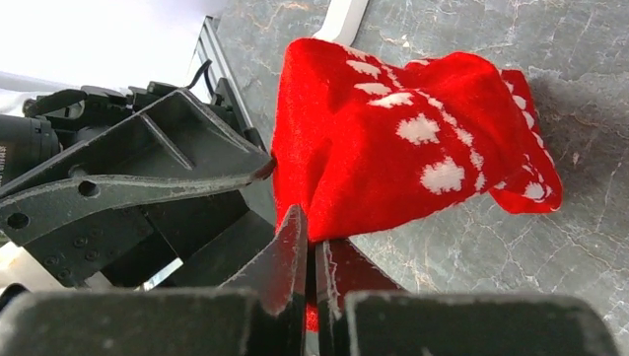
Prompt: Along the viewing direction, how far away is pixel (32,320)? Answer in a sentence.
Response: It's roughly 3.3cm from the lens.

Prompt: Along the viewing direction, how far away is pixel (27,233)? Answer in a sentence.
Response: It's roughly 18.7cm from the lens.

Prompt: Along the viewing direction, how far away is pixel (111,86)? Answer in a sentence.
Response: It's roughly 84.4cm from the lens.

